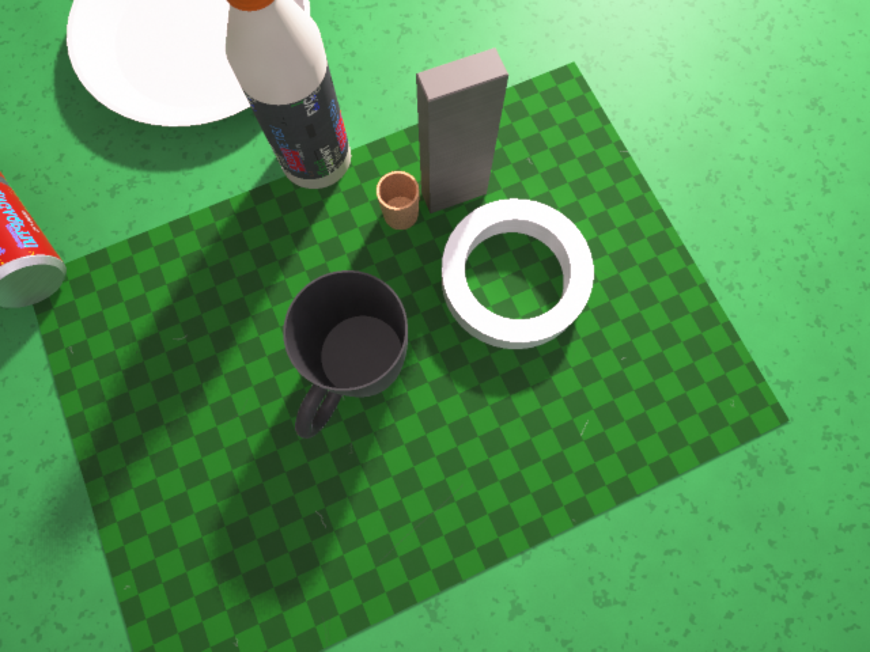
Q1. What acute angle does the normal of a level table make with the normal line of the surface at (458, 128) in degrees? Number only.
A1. 90

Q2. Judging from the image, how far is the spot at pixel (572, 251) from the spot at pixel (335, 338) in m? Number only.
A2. 0.182

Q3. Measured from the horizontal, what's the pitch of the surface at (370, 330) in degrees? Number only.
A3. 0

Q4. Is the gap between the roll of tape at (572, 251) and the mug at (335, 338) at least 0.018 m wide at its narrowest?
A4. Yes.

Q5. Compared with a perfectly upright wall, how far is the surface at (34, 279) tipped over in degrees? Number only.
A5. 0

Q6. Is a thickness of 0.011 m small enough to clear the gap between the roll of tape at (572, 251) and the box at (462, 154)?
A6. Yes.

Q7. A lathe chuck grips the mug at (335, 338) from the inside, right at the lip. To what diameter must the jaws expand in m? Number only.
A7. 0.070

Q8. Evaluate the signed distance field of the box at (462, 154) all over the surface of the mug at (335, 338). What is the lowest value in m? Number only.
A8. 0.085

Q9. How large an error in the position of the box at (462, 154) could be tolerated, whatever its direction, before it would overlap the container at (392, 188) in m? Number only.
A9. 0.006

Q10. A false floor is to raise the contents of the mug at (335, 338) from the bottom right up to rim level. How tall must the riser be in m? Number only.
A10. 0.077

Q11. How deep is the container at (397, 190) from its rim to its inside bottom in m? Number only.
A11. 0.033

